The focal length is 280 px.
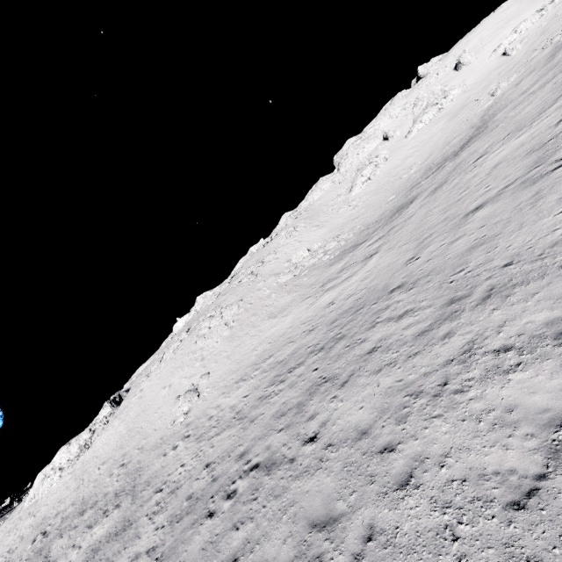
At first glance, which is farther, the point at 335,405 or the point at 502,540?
the point at 335,405

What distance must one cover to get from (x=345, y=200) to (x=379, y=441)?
4437 cm

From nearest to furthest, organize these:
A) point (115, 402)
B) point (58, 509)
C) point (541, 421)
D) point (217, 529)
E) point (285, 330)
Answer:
1. point (541, 421)
2. point (217, 529)
3. point (285, 330)
4. point (58, 509)
5. point (115, 402)

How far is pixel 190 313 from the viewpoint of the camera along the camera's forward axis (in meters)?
54.9

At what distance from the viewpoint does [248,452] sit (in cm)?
1245

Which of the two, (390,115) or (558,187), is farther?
(390,115)

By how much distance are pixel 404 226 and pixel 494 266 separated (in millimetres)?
13178

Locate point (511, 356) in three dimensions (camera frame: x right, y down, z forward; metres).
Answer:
(5.78, 1.88, 7.05)

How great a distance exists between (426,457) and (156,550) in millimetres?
12260

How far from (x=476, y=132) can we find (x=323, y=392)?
3611cm

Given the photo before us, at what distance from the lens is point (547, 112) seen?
19297 mm

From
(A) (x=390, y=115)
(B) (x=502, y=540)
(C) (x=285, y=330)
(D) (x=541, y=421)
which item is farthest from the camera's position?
(A) (x=390, y=115)

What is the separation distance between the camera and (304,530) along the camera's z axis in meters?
7.11

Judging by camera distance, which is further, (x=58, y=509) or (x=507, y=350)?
(x=58, y=509)

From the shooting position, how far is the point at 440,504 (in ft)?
17.9

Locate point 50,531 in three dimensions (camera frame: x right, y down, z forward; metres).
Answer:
(-18.30, 19.91, 22.31)

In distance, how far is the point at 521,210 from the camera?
40.6ft

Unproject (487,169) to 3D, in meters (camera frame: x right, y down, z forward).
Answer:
(14.11, -7.58, 19.17)

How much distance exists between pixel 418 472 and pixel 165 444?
21.2m

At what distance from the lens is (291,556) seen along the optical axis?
6789mm

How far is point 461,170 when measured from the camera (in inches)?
923

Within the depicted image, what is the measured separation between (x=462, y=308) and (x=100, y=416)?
4440 cm

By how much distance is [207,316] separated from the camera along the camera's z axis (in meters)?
39.6
